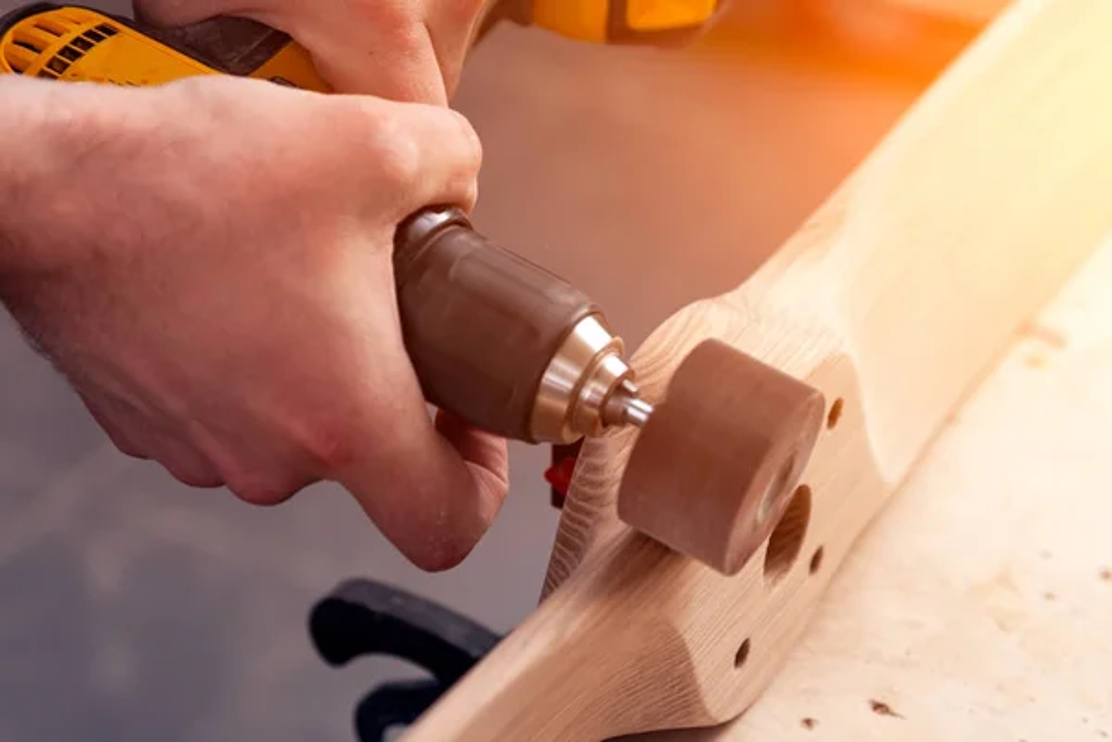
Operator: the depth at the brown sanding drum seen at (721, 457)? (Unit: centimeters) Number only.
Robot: 45.7
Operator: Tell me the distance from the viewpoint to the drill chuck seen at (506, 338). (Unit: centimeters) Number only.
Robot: 46.9
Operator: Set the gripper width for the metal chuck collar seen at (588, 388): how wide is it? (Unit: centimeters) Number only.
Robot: 2.9
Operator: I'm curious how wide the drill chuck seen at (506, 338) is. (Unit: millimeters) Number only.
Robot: 42
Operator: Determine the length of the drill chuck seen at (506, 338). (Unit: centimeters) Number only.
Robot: 7.5
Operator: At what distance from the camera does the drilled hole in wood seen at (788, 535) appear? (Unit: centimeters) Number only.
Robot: 54.3
